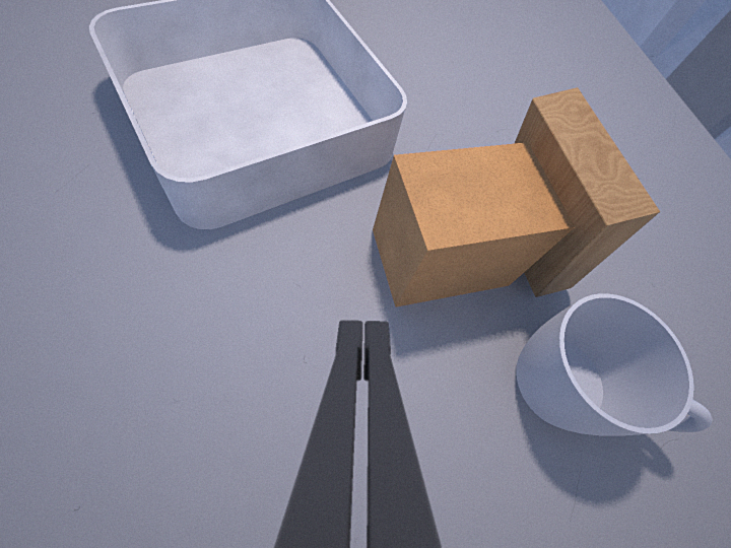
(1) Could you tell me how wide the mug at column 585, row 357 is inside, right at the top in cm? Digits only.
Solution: 8.2
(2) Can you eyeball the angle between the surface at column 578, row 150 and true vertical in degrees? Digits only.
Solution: 78
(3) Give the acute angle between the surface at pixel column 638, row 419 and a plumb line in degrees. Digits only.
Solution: 3
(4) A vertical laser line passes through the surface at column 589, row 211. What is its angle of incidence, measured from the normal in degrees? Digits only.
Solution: 78
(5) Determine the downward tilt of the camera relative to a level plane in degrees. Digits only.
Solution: 63
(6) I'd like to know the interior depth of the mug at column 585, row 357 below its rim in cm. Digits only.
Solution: 6.9
